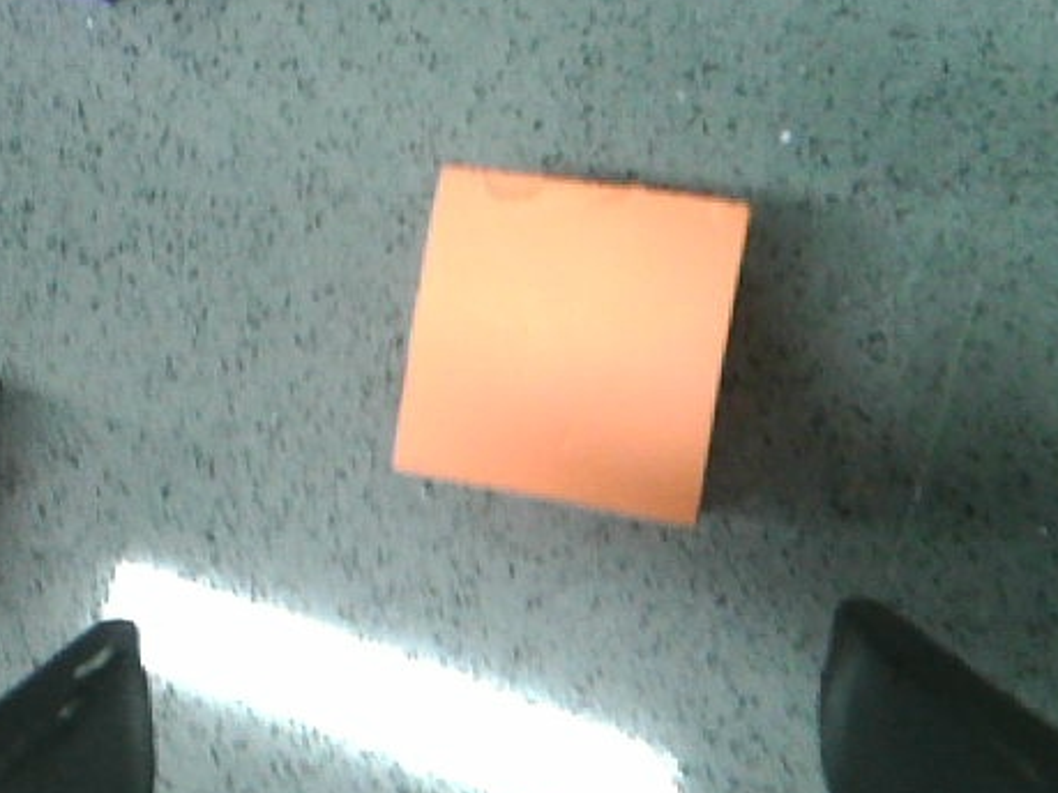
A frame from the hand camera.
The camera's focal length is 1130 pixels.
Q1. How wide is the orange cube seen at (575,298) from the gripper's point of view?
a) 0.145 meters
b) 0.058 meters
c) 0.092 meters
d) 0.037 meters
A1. b

